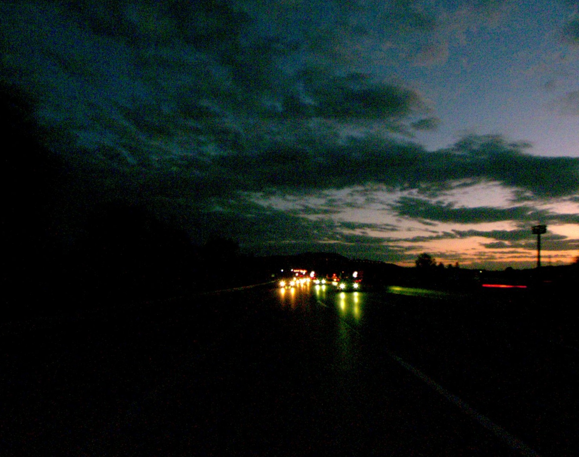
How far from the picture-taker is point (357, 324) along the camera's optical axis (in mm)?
12532

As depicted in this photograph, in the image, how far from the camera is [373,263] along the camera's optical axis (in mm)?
59432

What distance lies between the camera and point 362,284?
5027 cm

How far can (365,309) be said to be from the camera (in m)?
18.2

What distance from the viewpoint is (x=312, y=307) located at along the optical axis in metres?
20.4

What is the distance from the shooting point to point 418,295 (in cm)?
2698

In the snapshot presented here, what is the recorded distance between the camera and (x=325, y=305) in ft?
71.1

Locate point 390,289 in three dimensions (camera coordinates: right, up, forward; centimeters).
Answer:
(1105, -621, 3490)

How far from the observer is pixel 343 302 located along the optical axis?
76.4ft

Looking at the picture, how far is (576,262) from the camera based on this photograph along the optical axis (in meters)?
41.0
